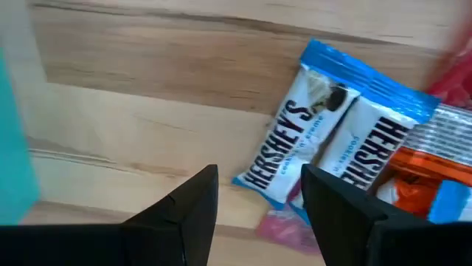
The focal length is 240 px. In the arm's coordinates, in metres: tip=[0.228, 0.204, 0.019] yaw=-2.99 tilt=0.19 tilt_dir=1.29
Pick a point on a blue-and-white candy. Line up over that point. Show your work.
Blue-and-white candy: pixel (283, 159)
Spot straight below the gripper: (263, 145)
Gap right in the image ≈ 0.011 m
Gap up in the image ≈ -0.007 m
Image right, in the arm's axes = (cos(yaw), sin(yaw)) = (cos(-2.99), sin(-2.99)) = (-0.989, -0.151)
Image up, in the arm's axes = (-sin(yaw), cos(yaw)) = (0.151, -0.989)
Move = gap right × image right + gap up × image up = 0.011 × (-0.989, -0.151) + (-0.007) × (0.151, -0.989) = (-0.012, 0.005) m
Target = tip + move = (0.228, 0.204) + (-0.012, 0.005) = (0.216, 0.209) m
Distance to move = √((-0.012)² + 0.005²) = 0.013 m
Already lined up (within 0.02 m)? 0.013 < 0.02, so yes
